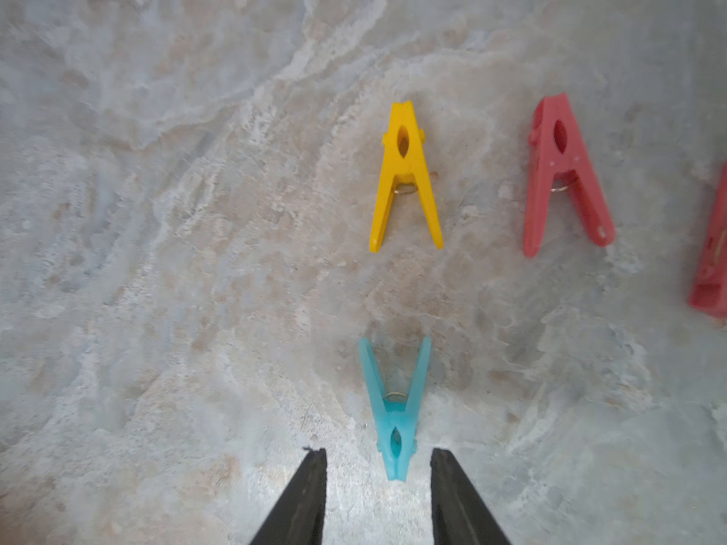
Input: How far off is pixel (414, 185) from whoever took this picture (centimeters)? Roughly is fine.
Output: Roughly 13 centimeters
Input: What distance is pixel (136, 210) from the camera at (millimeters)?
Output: Roughly 162 millimeters
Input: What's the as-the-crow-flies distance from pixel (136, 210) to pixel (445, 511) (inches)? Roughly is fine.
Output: Roughly 7 inches
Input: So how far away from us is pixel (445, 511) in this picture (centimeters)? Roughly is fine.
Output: Roughly 7 centimeters
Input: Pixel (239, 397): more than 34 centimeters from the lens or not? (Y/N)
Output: N
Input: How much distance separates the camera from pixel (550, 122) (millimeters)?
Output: Roughly 113 millimeters
